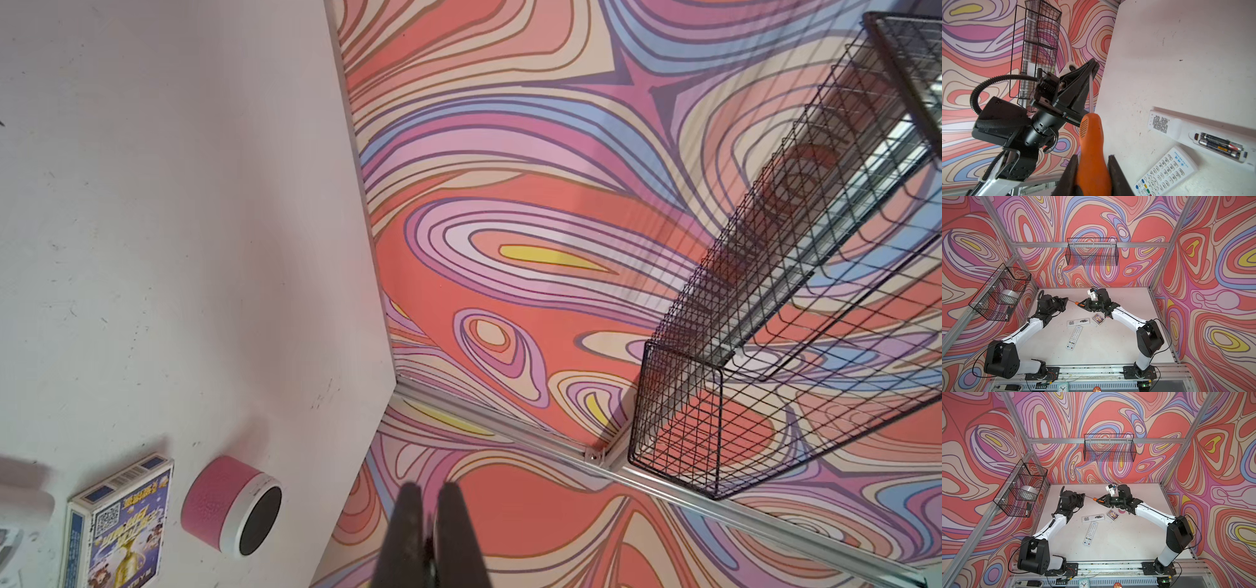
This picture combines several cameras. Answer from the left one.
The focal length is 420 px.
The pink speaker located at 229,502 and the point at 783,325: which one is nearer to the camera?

pink speaker located at 229,502

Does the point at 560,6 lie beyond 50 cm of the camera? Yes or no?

No

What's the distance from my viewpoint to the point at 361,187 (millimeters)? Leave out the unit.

521

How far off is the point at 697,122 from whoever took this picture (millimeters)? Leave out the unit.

389

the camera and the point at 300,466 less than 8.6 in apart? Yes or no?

No

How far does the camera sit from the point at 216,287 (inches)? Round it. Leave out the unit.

12

